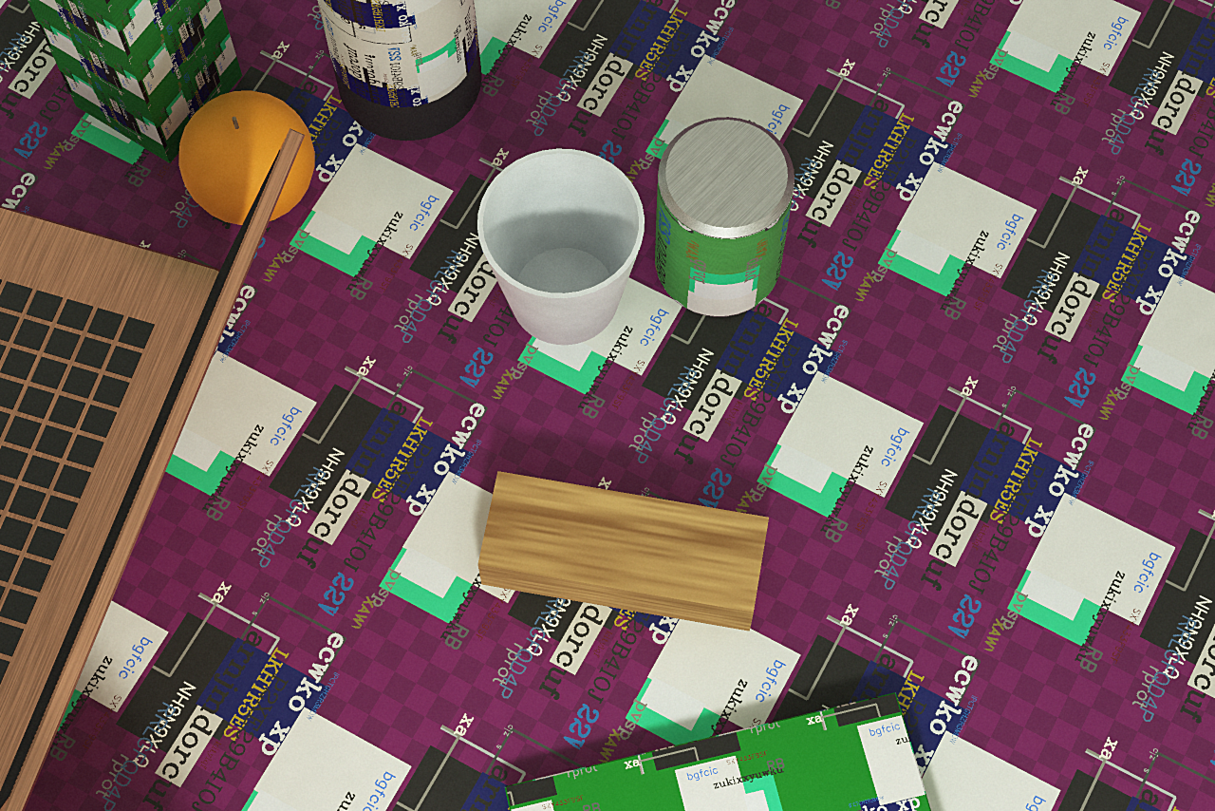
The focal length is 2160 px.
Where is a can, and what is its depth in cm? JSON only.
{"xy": [722, 216], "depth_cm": 115.9}
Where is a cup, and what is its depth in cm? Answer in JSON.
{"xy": [561, 241], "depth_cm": 126.5}
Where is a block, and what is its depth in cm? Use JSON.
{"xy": [623, 551], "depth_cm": 116.6}
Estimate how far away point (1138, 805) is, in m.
1.15
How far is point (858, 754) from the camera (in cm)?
113.6
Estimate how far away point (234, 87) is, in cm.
131.6
